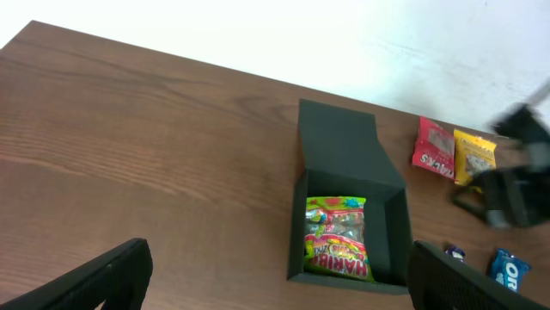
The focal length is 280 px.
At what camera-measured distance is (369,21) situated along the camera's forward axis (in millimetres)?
588

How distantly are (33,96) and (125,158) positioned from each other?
0.24 meters

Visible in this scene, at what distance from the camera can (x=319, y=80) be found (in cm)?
71.5

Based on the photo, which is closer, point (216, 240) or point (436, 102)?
point (216, 240)

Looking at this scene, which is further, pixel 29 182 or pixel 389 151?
pixel 389 151

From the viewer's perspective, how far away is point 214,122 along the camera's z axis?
61.1cm

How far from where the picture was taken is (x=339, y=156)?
565mm

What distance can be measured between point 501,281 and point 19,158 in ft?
2.98

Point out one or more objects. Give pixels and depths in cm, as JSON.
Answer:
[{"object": "box", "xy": [391, 225], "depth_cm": 54.6}, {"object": "red packet", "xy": [434, 147], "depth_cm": 65.4}]

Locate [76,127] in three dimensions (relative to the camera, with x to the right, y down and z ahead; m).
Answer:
(-0.392, -0.053, 0.540)

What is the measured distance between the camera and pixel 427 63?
0.65 meters

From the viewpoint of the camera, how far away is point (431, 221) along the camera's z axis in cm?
59.2

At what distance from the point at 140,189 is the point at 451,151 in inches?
27.06

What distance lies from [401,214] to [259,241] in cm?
27.1

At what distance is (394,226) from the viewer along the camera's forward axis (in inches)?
21.12

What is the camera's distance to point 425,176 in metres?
0.65

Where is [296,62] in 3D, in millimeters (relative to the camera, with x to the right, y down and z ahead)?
(49, -225, 680)

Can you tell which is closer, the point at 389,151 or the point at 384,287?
the point at 384,287
